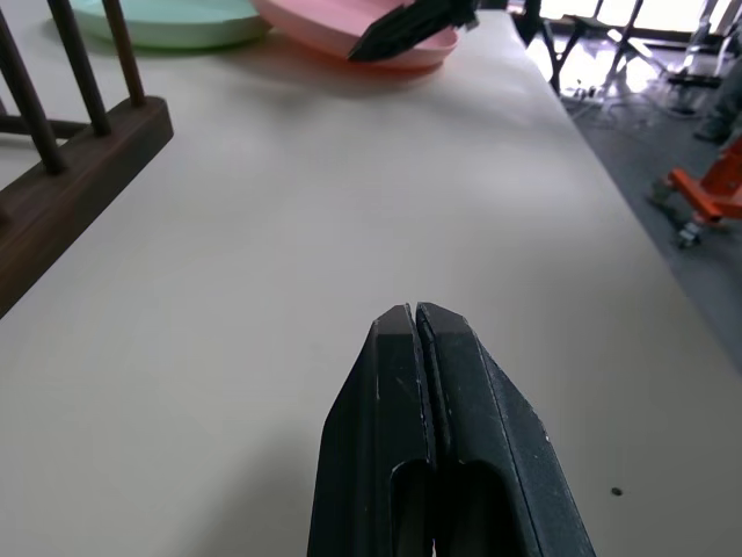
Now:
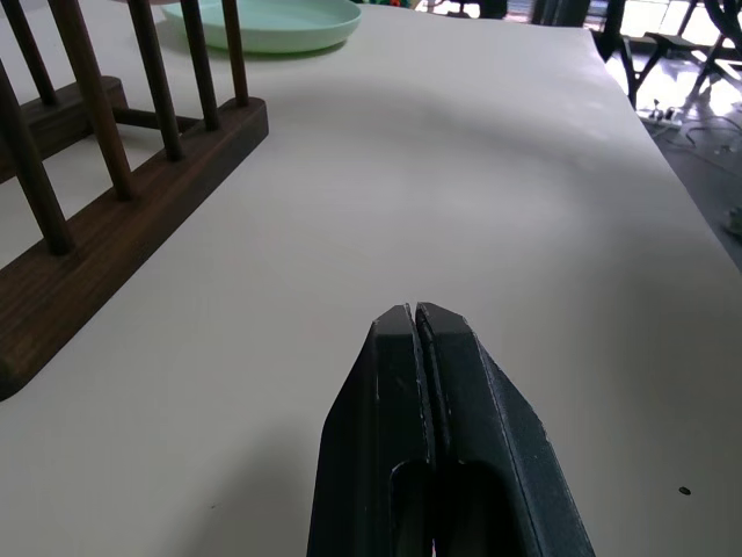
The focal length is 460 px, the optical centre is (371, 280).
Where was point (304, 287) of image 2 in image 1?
[212, 307]
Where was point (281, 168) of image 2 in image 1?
[187, 173]
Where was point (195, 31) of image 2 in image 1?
[66, 23]
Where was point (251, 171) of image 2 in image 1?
[153, 178]
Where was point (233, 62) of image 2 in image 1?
[121, 57]
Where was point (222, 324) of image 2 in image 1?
[116, 360]
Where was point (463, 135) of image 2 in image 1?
[385, 125]
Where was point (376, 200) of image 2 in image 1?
[292, 201]
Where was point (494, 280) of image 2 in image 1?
[420, 280]
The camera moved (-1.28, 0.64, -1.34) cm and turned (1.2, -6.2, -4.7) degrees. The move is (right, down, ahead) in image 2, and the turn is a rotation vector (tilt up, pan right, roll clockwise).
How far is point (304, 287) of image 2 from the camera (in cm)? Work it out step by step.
Same point in image 1: (212, 307)
Lens distortion: small
With the camera's turn undone = (212, 307) rotated by (-1.2, 6.2, 4.7) degrees = (264, 305)
Shift in x = 264 - 304 = -40 px
Pixels from centre = 264 - 371 = -107 px
Depth = (focal length * move right - pixels from centre * move ahead) / shift = (460 * (-1.28) - (-107) * (-1.34)) / (-40) = (-588.8 - 143.38) / (-40) = -732.18 / (-40) = 18.3 cm
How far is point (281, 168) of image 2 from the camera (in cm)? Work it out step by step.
Same point in image 1: (187, 173)
Lens distortion: small
With the camera's turn undone = (187, 173) rotated by (-1.2, 6.2, 4.7) degrees = (252, 175)
Shift in x = 252 - 281 = -29 px
Pixels from centre = 252 - 371 = -119 px
Depth = (focal length * move right - pixels from centre * move ahead) / shift = (460 * (-1.28) - (-119) * (-1.34)) / (-29) = (-588.8 - 159.46) / (-29) = -748.26 / (-29) = 25.8 cm
